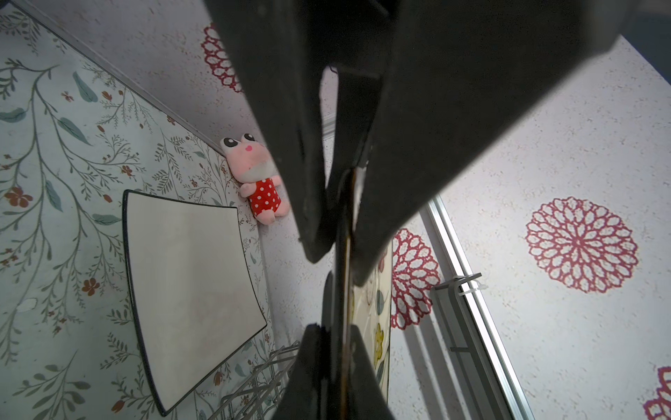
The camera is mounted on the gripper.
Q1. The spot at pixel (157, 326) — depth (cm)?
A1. 24.5cm

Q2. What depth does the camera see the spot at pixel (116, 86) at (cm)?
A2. 32.4cm

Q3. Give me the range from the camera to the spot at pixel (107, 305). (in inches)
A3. 9.3in

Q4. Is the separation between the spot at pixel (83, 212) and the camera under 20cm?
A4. no

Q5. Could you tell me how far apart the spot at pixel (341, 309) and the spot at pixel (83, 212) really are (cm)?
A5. 30.8cm

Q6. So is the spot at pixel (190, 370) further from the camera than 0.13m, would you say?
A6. yes

